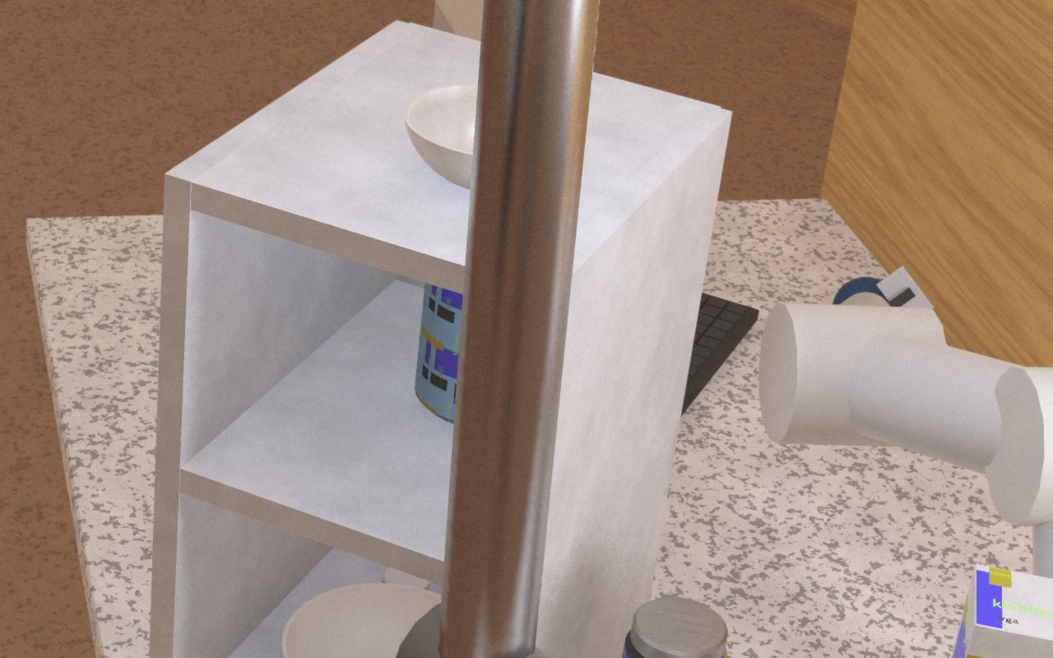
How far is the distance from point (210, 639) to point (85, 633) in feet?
4.607

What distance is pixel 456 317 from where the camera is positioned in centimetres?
140.6

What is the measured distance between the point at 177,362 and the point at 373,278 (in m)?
0.266

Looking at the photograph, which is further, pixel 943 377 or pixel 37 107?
pixel 37 107

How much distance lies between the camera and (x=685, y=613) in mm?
1413

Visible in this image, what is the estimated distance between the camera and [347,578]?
162.1 cm

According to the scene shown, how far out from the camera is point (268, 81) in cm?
441.3

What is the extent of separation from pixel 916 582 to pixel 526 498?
64.8 cm

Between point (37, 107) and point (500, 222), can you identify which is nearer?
point (500, 222)

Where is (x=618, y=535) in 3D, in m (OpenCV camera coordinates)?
(0.062, 0.140, 1.495)

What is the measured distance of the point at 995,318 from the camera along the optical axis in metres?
1.981

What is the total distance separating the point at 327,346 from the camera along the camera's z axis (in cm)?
151.9

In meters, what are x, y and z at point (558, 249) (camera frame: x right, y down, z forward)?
(0.016, -0.039, 1.092)

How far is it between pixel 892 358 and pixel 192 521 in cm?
47.6

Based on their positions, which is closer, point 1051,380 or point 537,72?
point 537,72

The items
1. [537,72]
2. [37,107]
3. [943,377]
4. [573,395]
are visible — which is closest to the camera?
[537,72]

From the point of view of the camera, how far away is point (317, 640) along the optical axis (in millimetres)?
1532

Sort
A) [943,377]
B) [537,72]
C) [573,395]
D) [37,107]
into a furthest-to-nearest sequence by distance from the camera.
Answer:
[37,107], [943,377], [573,395], [537,72]

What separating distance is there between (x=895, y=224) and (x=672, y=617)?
854 mm

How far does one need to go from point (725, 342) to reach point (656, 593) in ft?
1.256

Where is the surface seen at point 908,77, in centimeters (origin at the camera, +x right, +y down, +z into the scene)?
(36.7, -24.1, 212.7)

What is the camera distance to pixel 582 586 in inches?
56.95

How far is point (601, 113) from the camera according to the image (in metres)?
1.424
